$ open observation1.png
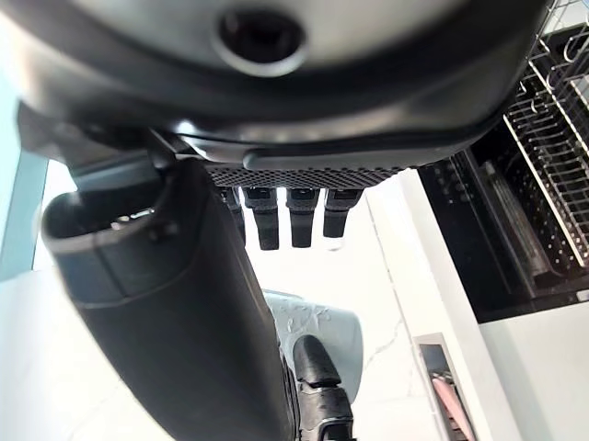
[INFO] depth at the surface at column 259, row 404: 7.8 centimetres.
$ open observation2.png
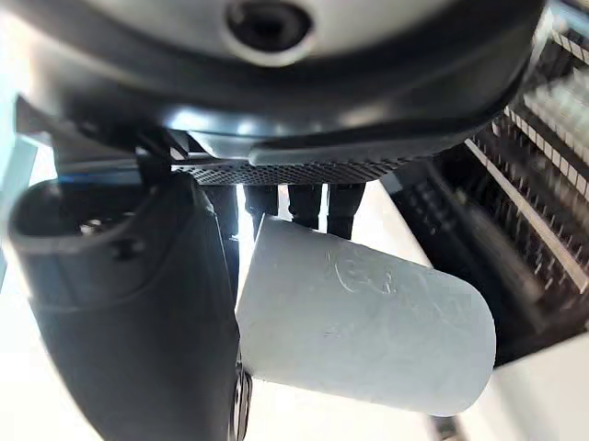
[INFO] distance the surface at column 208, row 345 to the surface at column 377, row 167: 6.1 centimetres.
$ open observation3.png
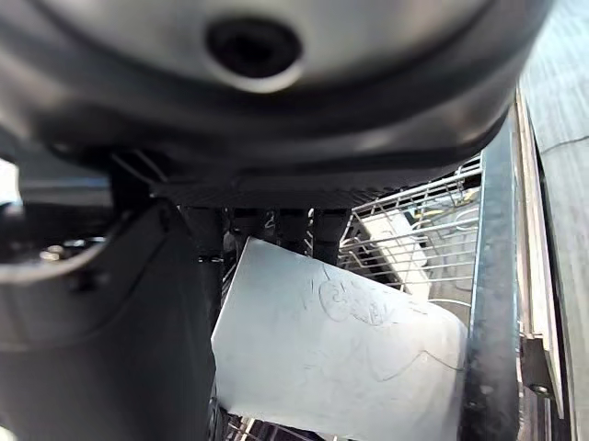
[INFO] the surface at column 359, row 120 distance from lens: 5.3 centimetres.
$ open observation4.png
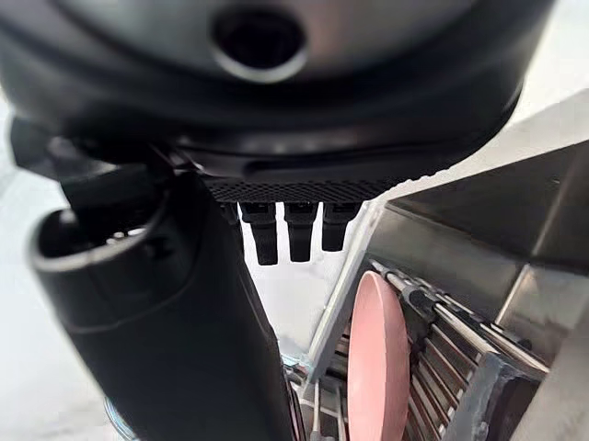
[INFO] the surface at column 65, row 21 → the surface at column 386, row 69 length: 4.9 centimetres.
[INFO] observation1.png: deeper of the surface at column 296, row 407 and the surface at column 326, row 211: The surface at column 326, row 211.
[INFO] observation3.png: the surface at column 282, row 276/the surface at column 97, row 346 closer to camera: The surface at column 97, row 346.
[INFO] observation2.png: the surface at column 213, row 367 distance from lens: 6.5 centimetres.
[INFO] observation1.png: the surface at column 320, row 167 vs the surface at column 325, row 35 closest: The surface at column 325, row 35.
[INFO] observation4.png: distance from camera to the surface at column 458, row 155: 6.6 centimetres.
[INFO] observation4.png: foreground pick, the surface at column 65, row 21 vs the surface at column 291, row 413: The surface at column 65, row 21.
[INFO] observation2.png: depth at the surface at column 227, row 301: 7.1 centimetres.
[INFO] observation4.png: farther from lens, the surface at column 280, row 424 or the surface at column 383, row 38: The surface at column 280, row 424.
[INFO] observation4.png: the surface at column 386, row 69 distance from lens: 4.7 centimetres.
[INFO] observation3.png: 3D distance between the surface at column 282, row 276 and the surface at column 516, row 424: 8.6 centimetres.
